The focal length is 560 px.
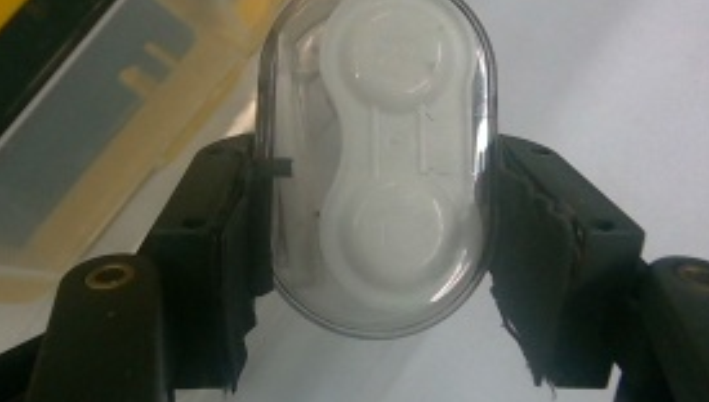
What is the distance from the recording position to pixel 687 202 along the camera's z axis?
0.222 metres

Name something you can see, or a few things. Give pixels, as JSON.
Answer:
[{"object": "small clear case", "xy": [375, 150]}, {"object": "clear drawer", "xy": [76, 124]}]

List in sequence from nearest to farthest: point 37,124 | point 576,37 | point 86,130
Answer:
point 37,124 → point 86,130 → point 576,37

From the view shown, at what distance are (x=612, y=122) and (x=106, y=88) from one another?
190mm

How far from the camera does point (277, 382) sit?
219mm

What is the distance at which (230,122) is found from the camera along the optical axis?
237mm

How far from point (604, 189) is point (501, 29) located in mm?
79

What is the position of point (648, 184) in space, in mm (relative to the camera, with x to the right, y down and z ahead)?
(114, -7, 225)

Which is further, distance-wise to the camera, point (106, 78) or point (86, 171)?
point (86, 171)

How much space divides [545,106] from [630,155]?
1.48 inches

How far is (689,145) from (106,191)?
0.225 meters

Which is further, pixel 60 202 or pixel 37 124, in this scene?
pixel 60 202

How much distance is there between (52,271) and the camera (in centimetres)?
20.4

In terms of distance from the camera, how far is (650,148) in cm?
22.7

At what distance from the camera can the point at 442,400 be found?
0.214 meters

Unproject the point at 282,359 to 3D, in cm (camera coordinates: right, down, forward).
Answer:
(-2.8, 6.1, 22.0)

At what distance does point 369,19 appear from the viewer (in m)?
0.085

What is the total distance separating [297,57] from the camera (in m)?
0.086
